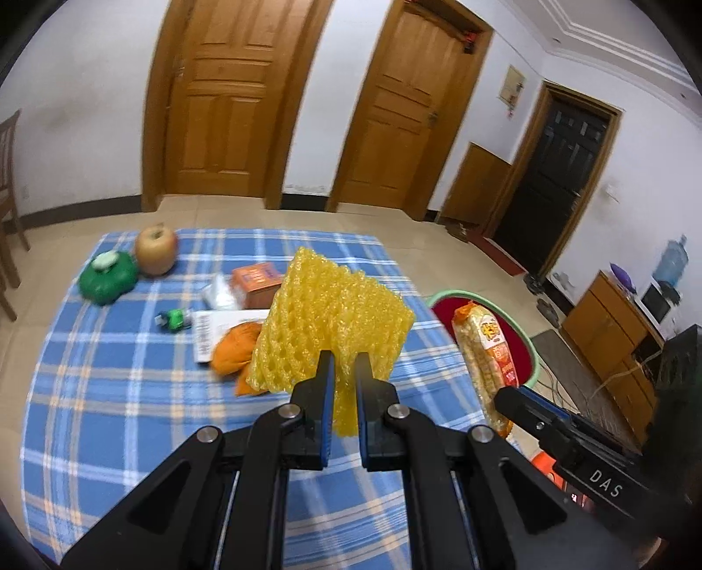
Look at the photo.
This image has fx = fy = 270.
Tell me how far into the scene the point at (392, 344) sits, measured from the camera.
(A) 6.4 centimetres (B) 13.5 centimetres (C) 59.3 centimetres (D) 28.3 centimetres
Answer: B
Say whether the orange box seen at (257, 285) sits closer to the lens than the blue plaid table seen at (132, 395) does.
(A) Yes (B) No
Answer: B
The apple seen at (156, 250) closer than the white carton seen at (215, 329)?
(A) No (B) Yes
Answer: A
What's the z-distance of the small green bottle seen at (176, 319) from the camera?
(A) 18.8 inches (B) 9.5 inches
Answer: B
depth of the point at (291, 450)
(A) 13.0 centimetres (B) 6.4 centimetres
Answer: B
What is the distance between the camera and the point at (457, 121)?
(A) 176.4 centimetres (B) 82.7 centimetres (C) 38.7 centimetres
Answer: A
